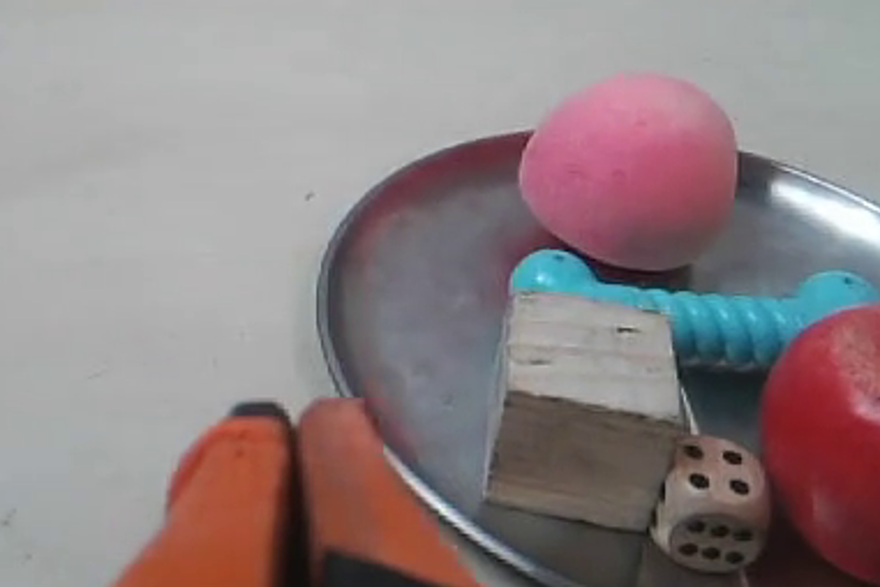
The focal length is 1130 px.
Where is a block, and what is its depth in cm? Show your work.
Position in the image: (585, 421)
Opposite edges: (570, 518), (607, 304)
Apparent size = sqrt((607 - 570)^2 + (518 - 304)^2) = 217 px
True size ≈ 6.7 cm
Distance = focal length * true size / apparent size = 1130 * 6.7 / 217 = 34.9 cm
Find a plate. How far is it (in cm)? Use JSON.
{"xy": [416, 266], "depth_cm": 44.8}
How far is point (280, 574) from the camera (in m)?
0.089
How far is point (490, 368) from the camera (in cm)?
40.8
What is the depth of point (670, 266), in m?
0.451
